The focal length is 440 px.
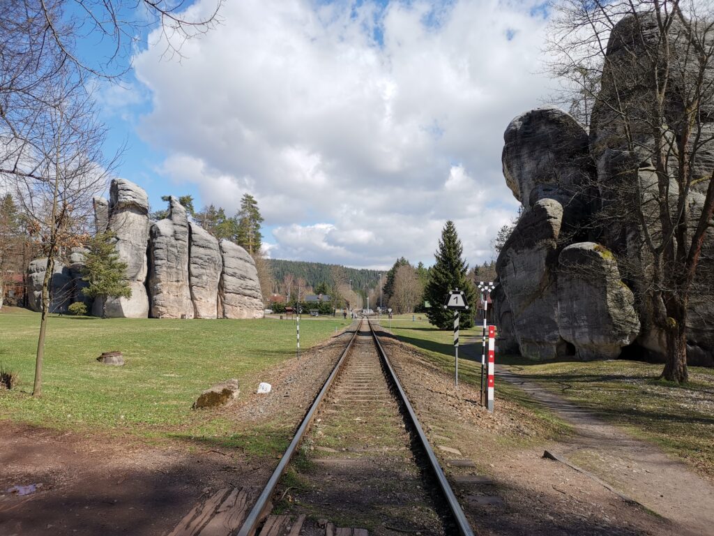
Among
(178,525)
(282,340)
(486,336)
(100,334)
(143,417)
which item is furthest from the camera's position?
(282,340)

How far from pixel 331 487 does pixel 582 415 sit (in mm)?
7280

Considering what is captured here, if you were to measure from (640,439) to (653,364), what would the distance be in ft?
32.5

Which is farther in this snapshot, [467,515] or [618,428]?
[618,428]

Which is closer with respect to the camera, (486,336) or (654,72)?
(486,336)

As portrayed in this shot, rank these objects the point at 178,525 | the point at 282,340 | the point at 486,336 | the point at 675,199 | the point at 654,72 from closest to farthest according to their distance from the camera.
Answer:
the point at 178,525 < the point at 486,336 < the point at 654,72 < the point at 675,199 < the point at 282,340

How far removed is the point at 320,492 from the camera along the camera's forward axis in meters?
4.60

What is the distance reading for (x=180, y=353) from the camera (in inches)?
766

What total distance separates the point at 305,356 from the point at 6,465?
14.6 metres

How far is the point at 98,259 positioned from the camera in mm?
38125

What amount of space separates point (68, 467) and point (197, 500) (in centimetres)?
198

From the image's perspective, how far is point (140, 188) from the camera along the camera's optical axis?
4684cm

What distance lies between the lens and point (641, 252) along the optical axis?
16500 mm

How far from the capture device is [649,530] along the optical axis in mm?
4215

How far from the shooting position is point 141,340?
74.8ft

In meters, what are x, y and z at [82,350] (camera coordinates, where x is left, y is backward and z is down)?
(11.06, -17.92, 3.33)

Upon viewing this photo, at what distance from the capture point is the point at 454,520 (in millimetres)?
3906

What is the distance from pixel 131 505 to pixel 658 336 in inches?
718

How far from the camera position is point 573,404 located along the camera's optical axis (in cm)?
1096

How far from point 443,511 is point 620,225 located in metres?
17.9

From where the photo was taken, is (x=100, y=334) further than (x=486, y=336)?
Yes

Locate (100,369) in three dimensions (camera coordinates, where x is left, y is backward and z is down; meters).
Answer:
(8.18, -14.19, 3.24)

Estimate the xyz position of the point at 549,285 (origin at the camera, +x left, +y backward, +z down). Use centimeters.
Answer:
(-869, -2003, 77)
